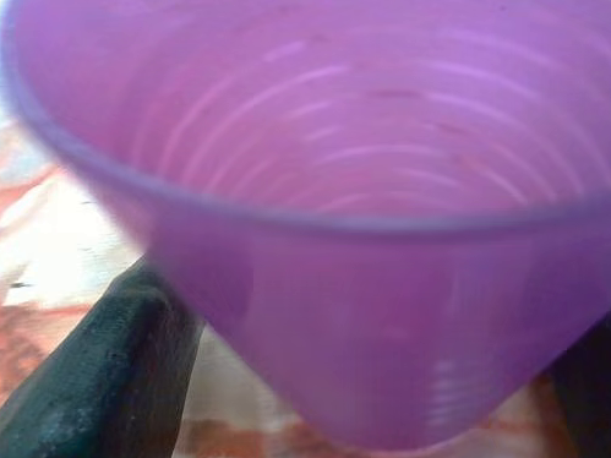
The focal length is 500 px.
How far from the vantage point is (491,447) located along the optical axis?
8.8 centimetres

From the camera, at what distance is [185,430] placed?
0.10 meters

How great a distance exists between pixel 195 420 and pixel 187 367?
13 millimetres

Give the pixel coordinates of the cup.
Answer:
(394,239)

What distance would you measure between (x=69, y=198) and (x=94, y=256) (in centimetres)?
2.8

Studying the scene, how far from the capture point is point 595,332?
72mm

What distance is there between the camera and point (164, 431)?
79 millimetres

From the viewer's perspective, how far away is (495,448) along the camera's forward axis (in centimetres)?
8.8

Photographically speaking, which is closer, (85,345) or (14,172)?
(85,345)

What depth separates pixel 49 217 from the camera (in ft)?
0.49

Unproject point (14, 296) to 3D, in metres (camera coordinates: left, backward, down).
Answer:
(0.075, -0.130, 0.018)

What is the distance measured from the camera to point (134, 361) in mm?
64

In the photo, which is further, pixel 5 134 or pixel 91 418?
pixel 5 134

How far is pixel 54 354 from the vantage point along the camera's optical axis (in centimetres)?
8.1

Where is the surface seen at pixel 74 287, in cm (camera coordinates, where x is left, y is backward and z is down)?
(6.0, -12.9, 1.5)

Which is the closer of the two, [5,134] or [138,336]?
[138,336]
